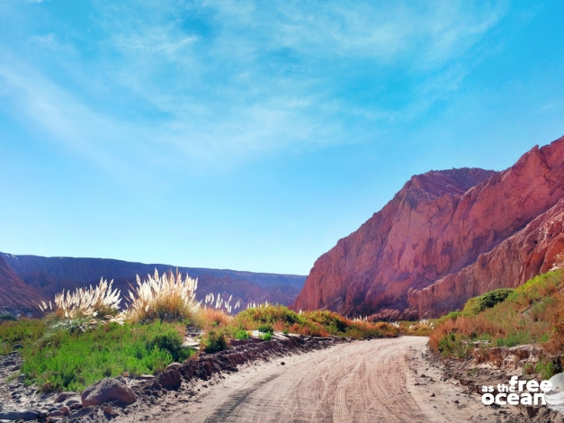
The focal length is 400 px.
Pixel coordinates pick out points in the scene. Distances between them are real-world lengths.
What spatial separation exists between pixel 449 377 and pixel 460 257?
51524mm

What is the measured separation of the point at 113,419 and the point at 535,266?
3802 centimetres

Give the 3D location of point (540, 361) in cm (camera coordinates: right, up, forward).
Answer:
(399, -232, 625)

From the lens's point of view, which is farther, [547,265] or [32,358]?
[547,265]

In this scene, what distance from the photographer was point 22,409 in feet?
19.8

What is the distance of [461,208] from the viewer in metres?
58.4

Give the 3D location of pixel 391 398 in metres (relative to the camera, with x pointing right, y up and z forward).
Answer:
(1.91, -3.25, 7.01)

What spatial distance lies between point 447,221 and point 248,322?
167 feet

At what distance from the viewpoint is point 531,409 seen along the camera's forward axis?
17.7 ft

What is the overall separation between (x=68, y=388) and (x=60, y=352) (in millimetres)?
2448

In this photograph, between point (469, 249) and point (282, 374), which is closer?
point (282, 374)

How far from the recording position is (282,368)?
10.4 metres

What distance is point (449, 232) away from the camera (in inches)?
2317

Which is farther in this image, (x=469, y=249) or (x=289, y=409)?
(x=469, y=249)

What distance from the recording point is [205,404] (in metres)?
6.61

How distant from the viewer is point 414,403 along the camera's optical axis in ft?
21.8

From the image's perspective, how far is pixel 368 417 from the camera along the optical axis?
5826 mm

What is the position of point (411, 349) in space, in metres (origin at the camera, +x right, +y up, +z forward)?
(5.24, -5.59, 16.29)

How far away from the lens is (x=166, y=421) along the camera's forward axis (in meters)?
5.74

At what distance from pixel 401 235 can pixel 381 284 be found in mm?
9022

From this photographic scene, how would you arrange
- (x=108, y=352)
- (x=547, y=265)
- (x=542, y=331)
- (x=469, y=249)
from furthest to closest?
(x=469, y=249), (x=547, y=265), (x=108, y=352), (x=542, y=331)

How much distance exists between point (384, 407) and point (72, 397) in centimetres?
505

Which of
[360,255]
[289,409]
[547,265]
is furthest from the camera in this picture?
[360,255]
